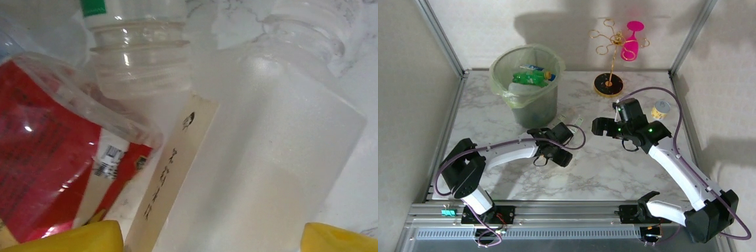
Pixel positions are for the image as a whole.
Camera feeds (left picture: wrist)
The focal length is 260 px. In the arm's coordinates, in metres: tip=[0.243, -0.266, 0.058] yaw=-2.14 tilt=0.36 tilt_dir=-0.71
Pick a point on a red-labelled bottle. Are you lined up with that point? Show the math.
Red-labelled bottle: pixel (46, 143)
Where the gripper would land: (208, 196)
Gap right in the picture ~ -0.051 m
Gap up in the picture ~ 0.035 m
Picture right, in the arm's axes = (cos(yaw), sin(yaw)) = (cos(-2.14), sin(-2.14)) = (-0.539, -0.842)
Picture up, in the arm's axes = (-sin(yaw), cos(yaw)) = (0.842, -0.539)
Move = gap right * picture right + gap up * picture up = -0.051 * (-0.539, -0.842) + 0.035 * (0.842, -0.539) = (0.057, 0.024) m
Goal = tip + move = (0.243, -0.266) + (0.057, 0.024) = (0.300, -0.242) m
Distance to move = sqrt(0.057**2 + 0.024**2) = 0.062 m
Lined up (within 0.02 m)? 0.062 >= 0.02, so no
